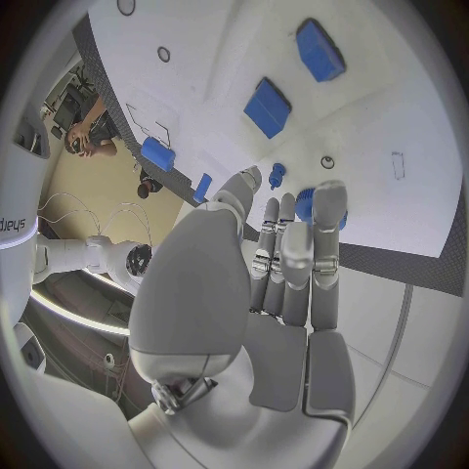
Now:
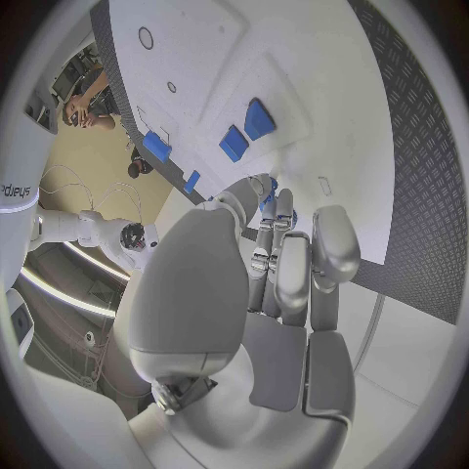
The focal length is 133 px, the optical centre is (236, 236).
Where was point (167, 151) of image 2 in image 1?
[170, 158]
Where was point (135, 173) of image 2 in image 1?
[144, 193]
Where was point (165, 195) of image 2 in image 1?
[176, 212]
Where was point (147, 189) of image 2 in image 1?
[157, 207]
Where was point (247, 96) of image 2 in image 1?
[292, 19]
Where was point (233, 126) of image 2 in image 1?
[264, 80]
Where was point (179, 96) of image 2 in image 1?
[175, 64]
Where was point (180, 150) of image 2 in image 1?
[185, 154]
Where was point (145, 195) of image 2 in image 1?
[156, 214]
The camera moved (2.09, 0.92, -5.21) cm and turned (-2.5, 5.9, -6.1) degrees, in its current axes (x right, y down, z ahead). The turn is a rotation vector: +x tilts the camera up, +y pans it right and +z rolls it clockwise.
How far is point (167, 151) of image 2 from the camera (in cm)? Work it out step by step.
In image 1: (170, 158)
Lens distortion: too large to triangulate
Depth by eye ≈ 23.6 cm
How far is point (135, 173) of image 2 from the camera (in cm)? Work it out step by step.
In image 1: (144, 193)
Lens distortion: too large to triangulate
Depth by eye ≈ 192.5 cm
